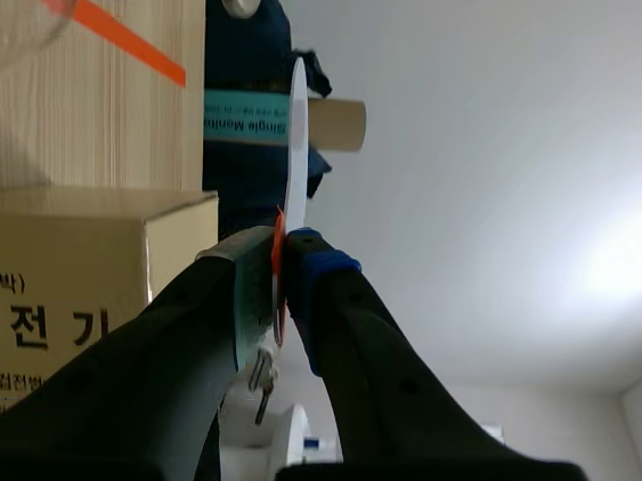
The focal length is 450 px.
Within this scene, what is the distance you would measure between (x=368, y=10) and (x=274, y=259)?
3.497ft

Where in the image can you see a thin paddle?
[295, 145]

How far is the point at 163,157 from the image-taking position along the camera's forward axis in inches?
17.52

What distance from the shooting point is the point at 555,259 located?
159.9cm

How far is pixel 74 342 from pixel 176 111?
33.3cm

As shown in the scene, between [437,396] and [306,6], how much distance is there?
1126 millimetres

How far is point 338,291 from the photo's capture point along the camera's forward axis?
0.09 m

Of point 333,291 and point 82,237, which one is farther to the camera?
point 82,237

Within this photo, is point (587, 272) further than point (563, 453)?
No

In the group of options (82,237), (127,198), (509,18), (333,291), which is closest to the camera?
(333,291)

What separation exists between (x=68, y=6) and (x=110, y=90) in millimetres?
221

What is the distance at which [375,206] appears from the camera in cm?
149.1

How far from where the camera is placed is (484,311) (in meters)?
1.92

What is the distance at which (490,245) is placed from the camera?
62.28 inches

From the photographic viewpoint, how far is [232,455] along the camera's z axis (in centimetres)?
230.5

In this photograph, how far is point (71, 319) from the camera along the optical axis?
0.620 feet

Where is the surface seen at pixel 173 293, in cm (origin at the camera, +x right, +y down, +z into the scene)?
(-2.9, 1.0, 8.8)

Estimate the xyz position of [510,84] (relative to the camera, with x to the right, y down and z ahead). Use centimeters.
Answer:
(48.4, -39.8, 112.2)
